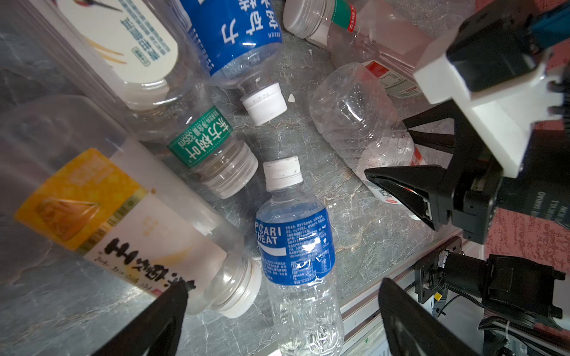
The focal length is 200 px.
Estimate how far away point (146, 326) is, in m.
0.07
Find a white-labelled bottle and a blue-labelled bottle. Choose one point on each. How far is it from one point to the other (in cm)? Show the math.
White-labelled bottle: at (90, 189), depth: about 8.6 cm
Blue-labelled bottle: at (294, 233), depth: about 14.5 cm
Difference in the image plane: about 9.7 cm
Depth difference = 14.5 - 8.6 = 5.9 cm
Distance = sqrt(difference in the image plane^2 + depth difference^2) = sqrt(9.7^2 + 5.9^2) = 11.4 cm
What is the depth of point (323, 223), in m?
0.15
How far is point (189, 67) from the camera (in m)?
0.11
